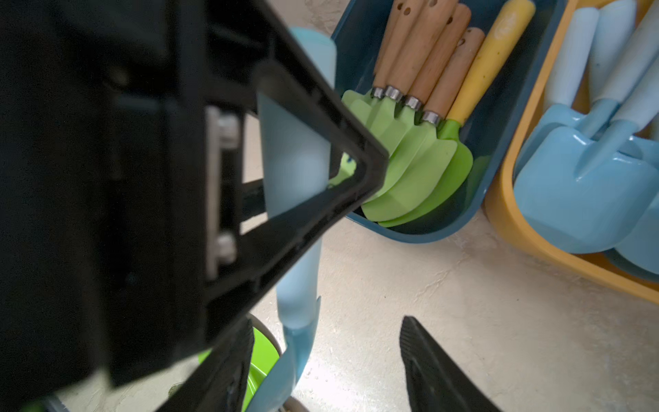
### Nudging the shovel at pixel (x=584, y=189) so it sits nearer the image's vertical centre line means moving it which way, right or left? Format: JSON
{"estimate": "left"}

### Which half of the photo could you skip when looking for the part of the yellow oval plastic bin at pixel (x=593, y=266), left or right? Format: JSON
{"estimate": "left"}

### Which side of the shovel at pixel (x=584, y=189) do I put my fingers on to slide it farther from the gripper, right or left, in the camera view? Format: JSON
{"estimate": "left"}

